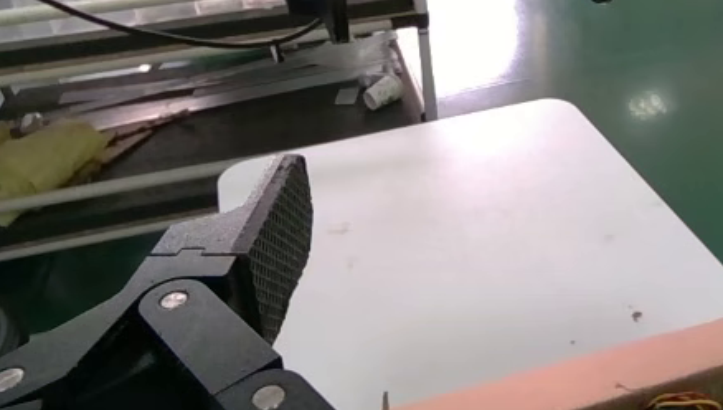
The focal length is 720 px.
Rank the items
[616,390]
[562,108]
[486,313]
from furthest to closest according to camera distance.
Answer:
[562,108], [486,313], [616,390]

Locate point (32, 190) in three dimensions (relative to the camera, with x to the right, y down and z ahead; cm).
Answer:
(-66.4, -3.5, 162.0)

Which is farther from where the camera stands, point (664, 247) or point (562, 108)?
point (562, 108)

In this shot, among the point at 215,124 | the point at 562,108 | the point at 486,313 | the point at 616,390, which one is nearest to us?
the point at 616,390

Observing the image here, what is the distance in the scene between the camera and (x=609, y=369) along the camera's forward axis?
45.2 centimetres

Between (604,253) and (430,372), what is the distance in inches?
10.93

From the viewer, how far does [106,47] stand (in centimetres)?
138.6

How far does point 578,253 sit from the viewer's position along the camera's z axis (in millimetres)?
896

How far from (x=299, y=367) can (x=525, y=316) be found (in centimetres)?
25.6

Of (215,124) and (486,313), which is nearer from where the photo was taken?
(486,313)

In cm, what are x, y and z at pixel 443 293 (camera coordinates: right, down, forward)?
(10.1, 10.5, 87.7)

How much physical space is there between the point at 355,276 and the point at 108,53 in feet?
2.457

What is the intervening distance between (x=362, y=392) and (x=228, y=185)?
1.493ft

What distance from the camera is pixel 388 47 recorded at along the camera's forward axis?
6.787 feet

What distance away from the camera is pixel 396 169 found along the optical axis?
109.9 cm

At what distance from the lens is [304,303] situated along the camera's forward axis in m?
0.901

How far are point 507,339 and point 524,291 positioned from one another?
0.078 m

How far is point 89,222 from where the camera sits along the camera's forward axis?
162.6 cm

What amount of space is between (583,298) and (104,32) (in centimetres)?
100.4

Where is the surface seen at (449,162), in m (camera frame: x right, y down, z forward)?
(0.136, -0.064, 1.091)

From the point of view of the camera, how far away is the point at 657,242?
2.914 ft

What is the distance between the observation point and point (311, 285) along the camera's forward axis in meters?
0.924

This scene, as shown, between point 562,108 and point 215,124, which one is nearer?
point 562,108
